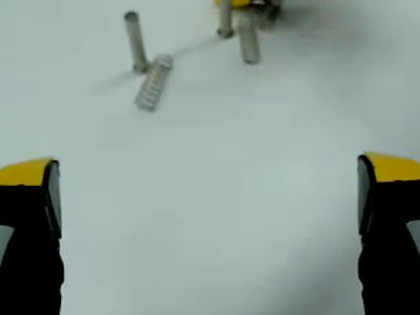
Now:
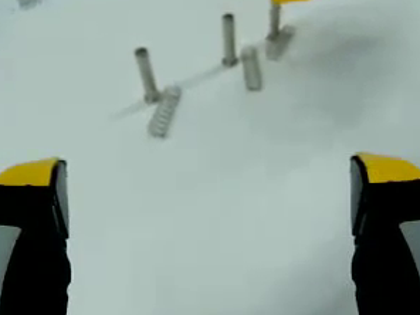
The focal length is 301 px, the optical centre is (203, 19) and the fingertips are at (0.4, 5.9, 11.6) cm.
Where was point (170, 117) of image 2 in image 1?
[161, 89]
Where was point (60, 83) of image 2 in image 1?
[45, 51]
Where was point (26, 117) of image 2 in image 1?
[9, 87]
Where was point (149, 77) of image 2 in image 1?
[139, 45]
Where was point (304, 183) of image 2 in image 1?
[304, 168]
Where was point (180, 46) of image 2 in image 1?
[173, 13]
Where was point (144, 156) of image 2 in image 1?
[132, 130]
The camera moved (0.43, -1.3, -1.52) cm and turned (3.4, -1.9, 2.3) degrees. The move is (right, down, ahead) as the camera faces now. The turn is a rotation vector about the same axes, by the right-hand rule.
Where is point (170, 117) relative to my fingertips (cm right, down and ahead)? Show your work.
Match in image 1: (161, 89)
Lens distortion: small
Corrected for the turn = (161, 89) rotated by (-3.4, 1.9, -2.3) degrees = (174, 109)
Parallax in y = 109 − 117 = -8 px, too small to triangulate
Depth ≈ 26.1 cm
Right of the camera ≈ -2.9 cm
Down from the camera ≈ 8.8 cm
From the fingertips = (right, down, depth) − fingertips = (-2.9, 8.8, 26.1) − (0.4, 5.9, 11.6) = (-3.3, 2.9, 14.5) cm
If I closed now, would that point be between the fingertips? no
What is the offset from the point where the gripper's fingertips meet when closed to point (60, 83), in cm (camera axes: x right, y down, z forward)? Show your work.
Match in image 1: (45, 51)
Lens distortion: too large to triangulate
Depth ≈ 30.6 cm
Right of the camera ≈ -16.0 cm
Down from the camera ≈ 7.1 cm
From the fingertips = (right, down, depth) − fingertips = (-16.0, 7.1, 30.6) − (0.4, 5.9, 11.6) = (-16.4, 1.2, 19.0) cm
If I closed now, would that point be between the fingertips? no
